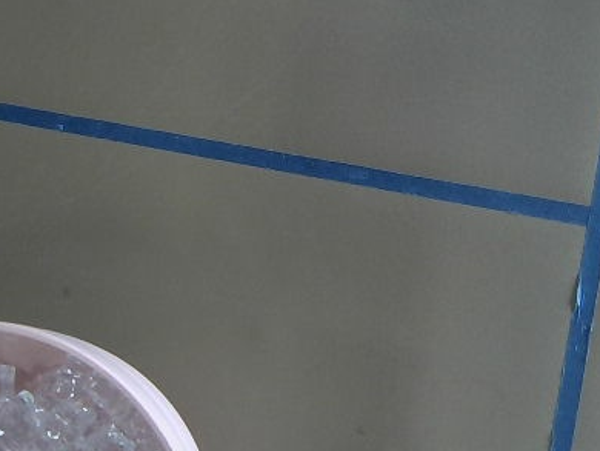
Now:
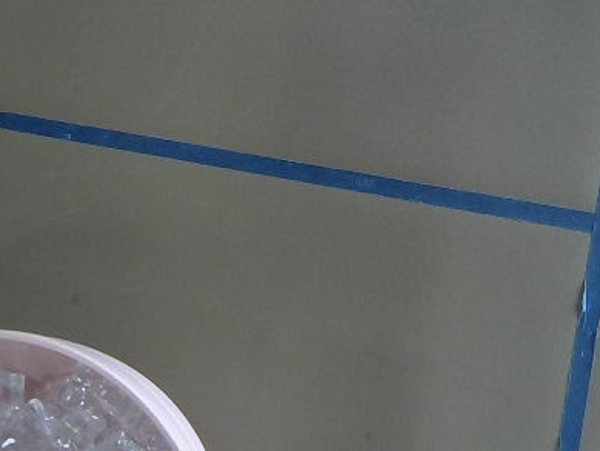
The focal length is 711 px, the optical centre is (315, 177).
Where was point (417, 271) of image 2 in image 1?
[411, 264]
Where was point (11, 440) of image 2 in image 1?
[0, 432]
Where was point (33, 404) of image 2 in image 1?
[23, 395]
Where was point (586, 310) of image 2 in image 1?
[581, 304]
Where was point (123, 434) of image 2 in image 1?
[113, 427]
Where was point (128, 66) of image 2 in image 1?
[121, 57]
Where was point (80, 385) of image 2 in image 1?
[70, 377]
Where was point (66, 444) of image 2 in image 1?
[56, 436]
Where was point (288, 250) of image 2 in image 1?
[281, 242]
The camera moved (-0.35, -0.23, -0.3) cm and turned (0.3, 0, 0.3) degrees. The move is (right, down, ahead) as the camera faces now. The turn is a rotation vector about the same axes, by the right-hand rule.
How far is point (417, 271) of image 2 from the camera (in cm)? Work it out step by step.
Match in image 1: (411, 264)
Lens distortion: small
Corrected for the turn = (411, 264) rotated by (-0.3, 0, -0.3) degrees = (412, 267)
Shift in x = 412 - 417 = -5 px, too small to triangulate
Estimated depth ≈ 36.6 cm
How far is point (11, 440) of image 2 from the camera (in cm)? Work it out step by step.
Match in image 1: (0, 432)
Lens distortion: small
Corrected for the turn = (0, 432) rotated by (-0.3, 0, -0.3) degrees = (1, 438)
Shift in x = 1 - 11 = -10 px
Pixels from centre = 1 - 315 = -314 px
Depth = (focal length × move right - pixels from centre × move ahead) / shift = (711 × (-0.35) - (-314) × (-0.3)) / (-10) = (-248.85 - 94.2) / (-10) = -343.05 / (-10) = 34.3 cm
